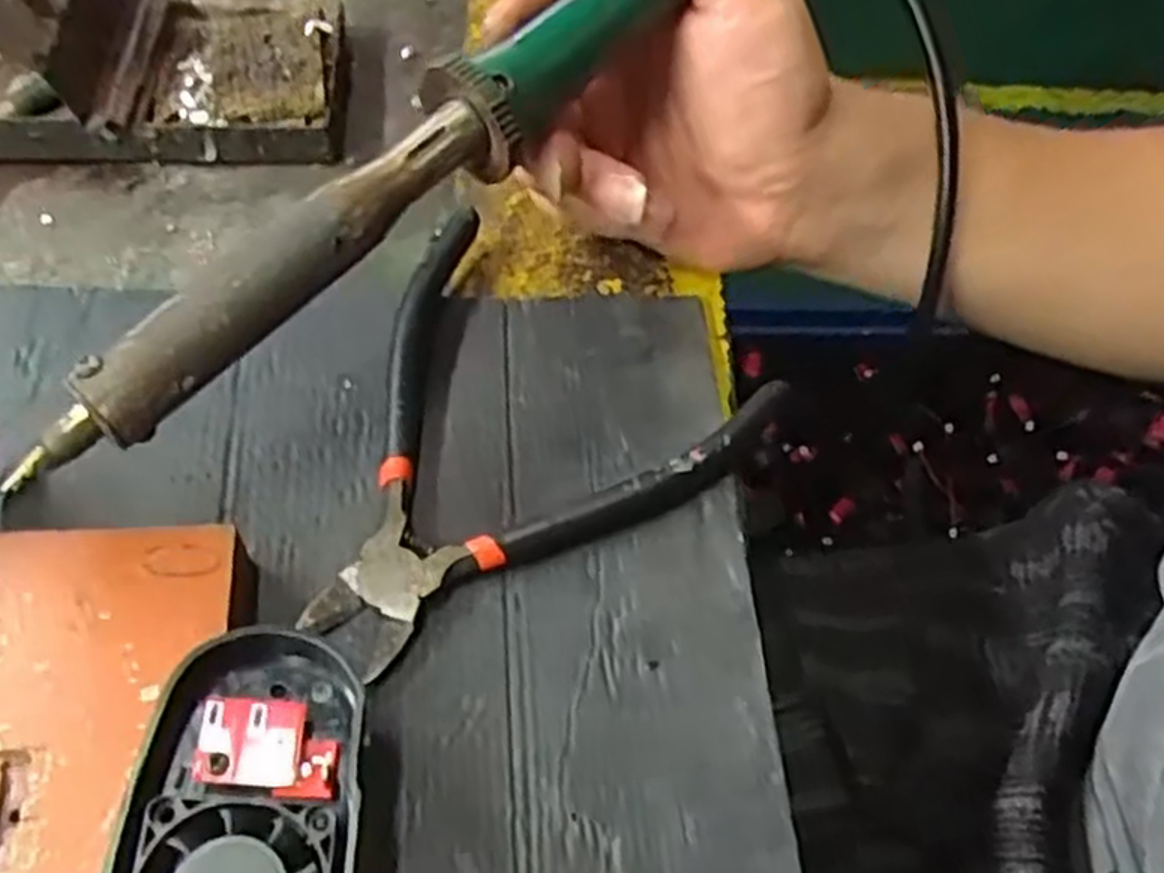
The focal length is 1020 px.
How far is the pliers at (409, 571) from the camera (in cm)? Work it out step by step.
Opposite edges: (296, 624), (784, 387)
Actual span across the line of sight ≈ 15.5 cm
Span in the image = sqrt((784 - 296)^2 + (624 - 387)^2) = 543 px
Depth = focal length * actual span / span in the image = 1020 * 15.5 / 543 = 29.1 cm
